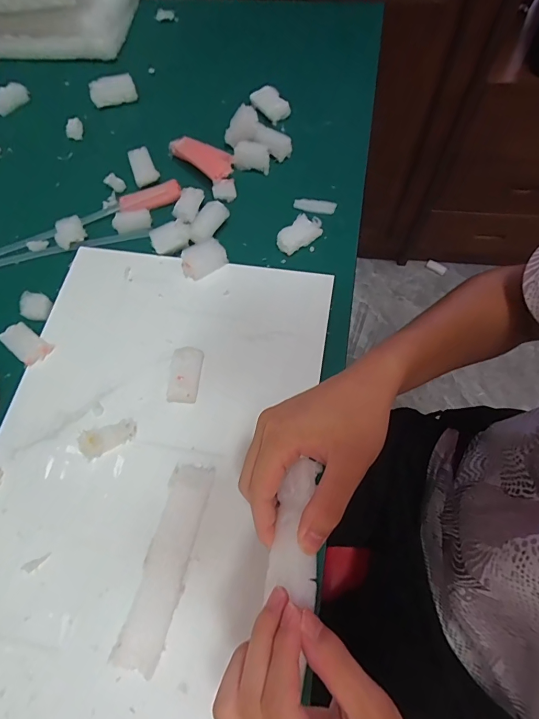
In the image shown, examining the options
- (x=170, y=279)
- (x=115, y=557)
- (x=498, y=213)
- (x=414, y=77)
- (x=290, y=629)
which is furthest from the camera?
(x=498, y=213)

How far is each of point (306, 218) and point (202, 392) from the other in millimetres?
236

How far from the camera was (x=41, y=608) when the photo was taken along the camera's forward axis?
32.8 centimetres

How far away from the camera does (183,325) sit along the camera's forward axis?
42.4cm

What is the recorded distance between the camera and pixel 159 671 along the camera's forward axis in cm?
30.6

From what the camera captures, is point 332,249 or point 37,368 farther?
point 332,249

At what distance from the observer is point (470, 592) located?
347mm

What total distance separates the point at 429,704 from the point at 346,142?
2.132ft

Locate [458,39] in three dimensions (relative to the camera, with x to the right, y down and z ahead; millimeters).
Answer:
(342, -578, 728)

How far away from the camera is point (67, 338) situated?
42.3 centimetres

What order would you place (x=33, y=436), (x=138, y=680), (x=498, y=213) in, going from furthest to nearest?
(x=498, y=213) > (x=33, y=436) > (x=138, y=680)

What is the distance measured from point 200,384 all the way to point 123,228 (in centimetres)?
22.5

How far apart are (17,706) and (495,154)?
118.9 cm

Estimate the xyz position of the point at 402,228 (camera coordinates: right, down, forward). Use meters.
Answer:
(0.394, -0.388, 1.194)

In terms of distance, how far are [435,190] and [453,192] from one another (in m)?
0.046

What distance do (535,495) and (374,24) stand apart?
0.642m

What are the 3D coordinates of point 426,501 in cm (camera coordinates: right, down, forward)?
(18.6, 16.9, 47.9)

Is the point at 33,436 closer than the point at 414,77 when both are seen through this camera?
Yes

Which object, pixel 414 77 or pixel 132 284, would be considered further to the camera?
pixel 414 77

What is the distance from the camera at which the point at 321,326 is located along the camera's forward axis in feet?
1.394

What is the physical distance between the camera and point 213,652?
313mm

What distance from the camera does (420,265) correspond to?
50.77 inches

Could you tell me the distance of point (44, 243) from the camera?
18.70 inches
